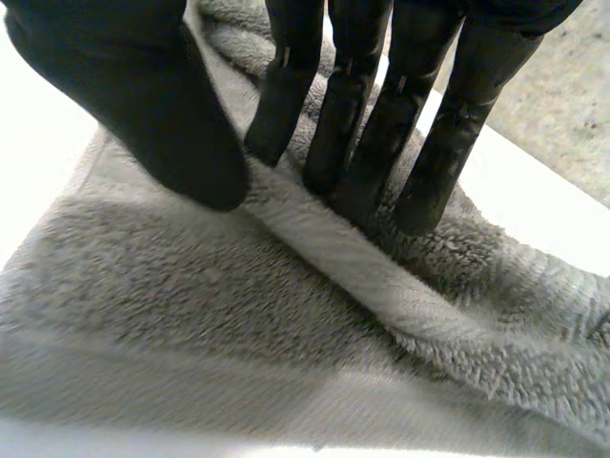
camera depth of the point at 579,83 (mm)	523
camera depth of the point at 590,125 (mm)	527
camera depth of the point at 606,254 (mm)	351
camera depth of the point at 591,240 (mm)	362
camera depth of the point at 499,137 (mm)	573
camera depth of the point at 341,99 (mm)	127
